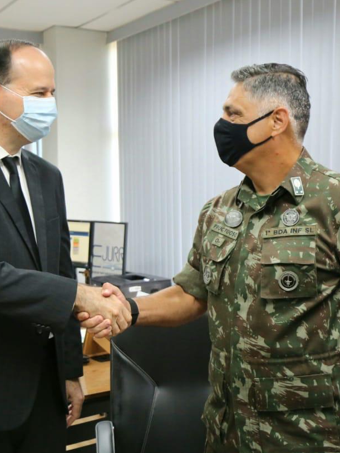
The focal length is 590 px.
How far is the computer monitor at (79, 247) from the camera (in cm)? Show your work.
Opposite edges: (79, 220), (77, 267)
Physical size ≈ 35.3 cm
Apparent size = √((79 - 77)² + (267 - 220)²) = 47 px
Depth = focal length · physical size / apparent size = 590 · 35.3 / 47 = 443.1 cm
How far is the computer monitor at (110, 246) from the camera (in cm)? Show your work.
Opposite edges: (109, 221), (106, 275)
Physical size ≈ 38.2 cm
Apparent size = √((109 - 106)² + (275 - 221)²) = 54 px
Depth = focal length · physical size / apparent size = 590 · 38.2 / 54 = 417.4 cm
